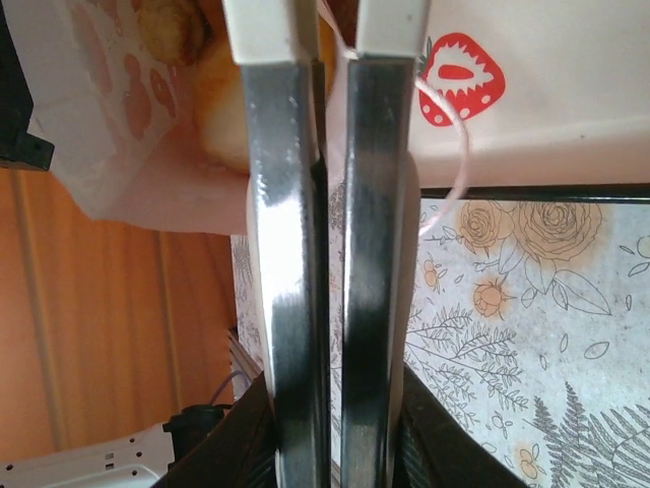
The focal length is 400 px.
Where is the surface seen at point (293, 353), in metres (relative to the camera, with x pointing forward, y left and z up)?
(0.070, 0.006, -0.019)

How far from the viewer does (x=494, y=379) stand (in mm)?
205

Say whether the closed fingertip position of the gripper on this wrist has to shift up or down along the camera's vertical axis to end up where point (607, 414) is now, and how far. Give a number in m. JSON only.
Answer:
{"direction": "down", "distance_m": 0.034}

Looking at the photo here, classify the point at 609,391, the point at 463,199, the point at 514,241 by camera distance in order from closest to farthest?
1. the point at 609,391
2. the point at 514,241
3. the point at 463,199

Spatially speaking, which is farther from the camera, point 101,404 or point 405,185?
point 101,404

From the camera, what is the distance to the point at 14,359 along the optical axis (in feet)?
2.190

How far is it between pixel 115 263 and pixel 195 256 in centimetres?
14.4

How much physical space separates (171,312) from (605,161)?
775mm

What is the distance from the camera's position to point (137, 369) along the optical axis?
76.5 cm

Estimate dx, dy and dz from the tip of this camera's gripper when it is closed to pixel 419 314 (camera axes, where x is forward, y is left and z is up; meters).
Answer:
(0.160, -0.058, -0.011)

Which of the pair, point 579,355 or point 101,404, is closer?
point 579,355

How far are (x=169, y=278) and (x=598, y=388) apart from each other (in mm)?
742

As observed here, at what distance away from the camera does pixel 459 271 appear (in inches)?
8.65

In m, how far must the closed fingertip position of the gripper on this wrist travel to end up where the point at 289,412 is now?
0.024

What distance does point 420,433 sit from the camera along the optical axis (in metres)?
0.068

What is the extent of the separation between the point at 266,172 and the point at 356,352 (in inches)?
1.35

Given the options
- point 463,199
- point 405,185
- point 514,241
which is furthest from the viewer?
point 463,199

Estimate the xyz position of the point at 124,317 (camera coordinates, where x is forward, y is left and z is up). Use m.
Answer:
(0.742, 0.381, -0.132)

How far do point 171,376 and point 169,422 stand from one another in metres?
0.319

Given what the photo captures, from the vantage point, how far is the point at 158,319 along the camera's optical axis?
0.773 m

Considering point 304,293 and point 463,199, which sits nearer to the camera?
point 304,293

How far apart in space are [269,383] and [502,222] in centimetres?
15.6

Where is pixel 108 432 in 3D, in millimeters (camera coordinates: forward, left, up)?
(756, 422, -356)

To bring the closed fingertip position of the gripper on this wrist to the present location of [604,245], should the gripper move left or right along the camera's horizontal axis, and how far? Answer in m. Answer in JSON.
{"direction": "right", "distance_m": 0.104}

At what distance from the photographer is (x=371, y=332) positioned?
0.222 ft

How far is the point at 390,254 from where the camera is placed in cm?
6.3

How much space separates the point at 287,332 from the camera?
6.9cm
